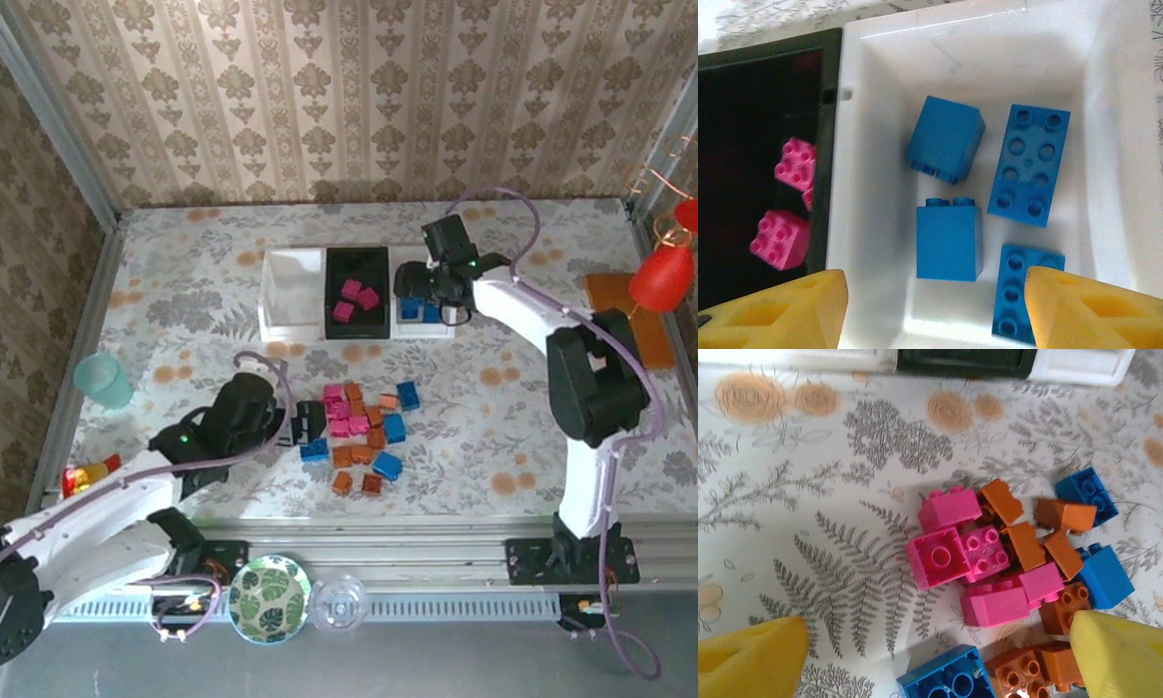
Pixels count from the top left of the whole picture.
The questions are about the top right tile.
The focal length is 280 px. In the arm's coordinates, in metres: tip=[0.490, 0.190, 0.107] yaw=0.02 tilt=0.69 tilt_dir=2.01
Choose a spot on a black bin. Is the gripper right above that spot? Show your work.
Black bin: at (742, 109)
Spot straight below the gripper: (969, 261)
Offset right in the image ≈ -0.156 m
Offset up in the image ≈ 0.101 m
Image right, in the arm's axes = (cos(yaw), sin(yaw)) = (cos(0.02), sin(0.02)) = (1.000, 0.020)
Image up, in the arm's axes = (-sin(yaw), cos(yaw)) = (-0.020, 1.000)
Move = offset right × image right + offset up × image up = -0.156 × (1.000, 0.020) + 0.101 × (-0.020, 1.000) = (-0.158, 0.098) m
Target = tip + move = (0.490, 0.190) + (-0.158, 0.098) = (0.332, 0.288) m
Length of the move = √((-0.158)² + 0.098²) = 0.186 m
Lined up (within 0.02 m)? 0.186 ≥ 0.02, so no
